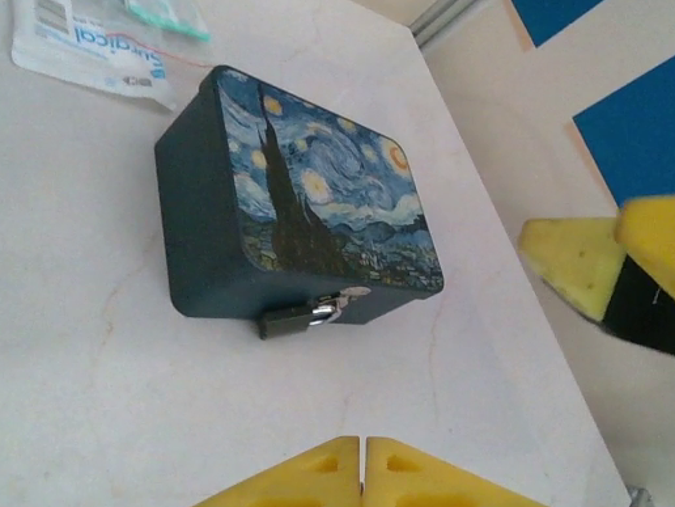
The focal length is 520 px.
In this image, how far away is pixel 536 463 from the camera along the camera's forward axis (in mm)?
495

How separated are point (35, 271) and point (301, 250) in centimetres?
12.9

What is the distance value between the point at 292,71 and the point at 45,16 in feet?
0.718

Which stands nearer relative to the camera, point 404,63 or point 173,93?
point 173,93

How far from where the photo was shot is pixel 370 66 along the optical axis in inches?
24.00

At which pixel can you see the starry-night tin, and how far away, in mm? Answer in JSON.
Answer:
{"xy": [304, 197], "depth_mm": 295}

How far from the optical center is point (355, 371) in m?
0.373

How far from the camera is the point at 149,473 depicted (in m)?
0.246

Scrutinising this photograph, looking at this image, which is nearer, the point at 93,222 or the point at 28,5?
the point at 93,222

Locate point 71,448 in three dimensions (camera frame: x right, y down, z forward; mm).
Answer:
(-118, 87, 228)

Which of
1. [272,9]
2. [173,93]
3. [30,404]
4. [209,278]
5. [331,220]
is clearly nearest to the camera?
[30,404]

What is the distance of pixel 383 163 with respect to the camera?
376mm

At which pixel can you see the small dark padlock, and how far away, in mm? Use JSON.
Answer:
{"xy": [296, 317], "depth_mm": 307}

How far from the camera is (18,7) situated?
0.304 m

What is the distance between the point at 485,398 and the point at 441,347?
2.83 inches

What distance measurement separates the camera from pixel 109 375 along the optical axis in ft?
0.831

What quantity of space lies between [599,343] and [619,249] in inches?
19.35

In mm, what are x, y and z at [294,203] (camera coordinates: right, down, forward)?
(-23, -27, 287)

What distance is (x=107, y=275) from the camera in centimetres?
27.5
